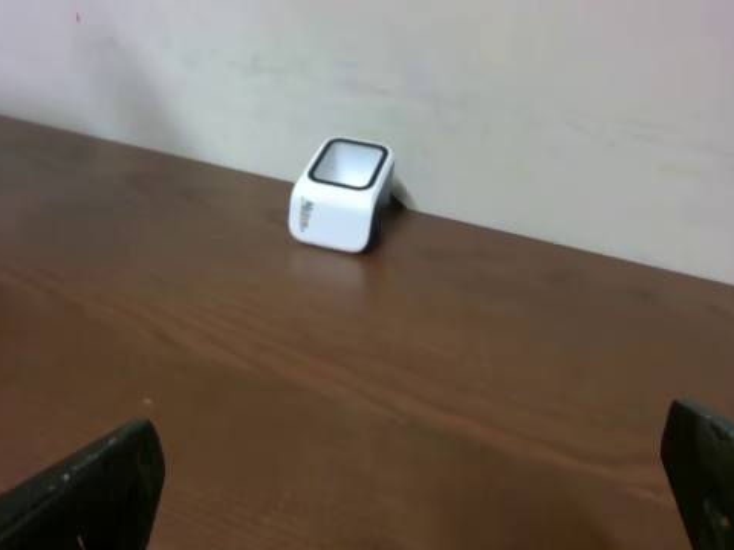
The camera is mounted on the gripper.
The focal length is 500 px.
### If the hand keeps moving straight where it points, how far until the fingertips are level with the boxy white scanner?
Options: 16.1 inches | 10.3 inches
16.1 inches

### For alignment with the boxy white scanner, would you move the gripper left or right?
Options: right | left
left

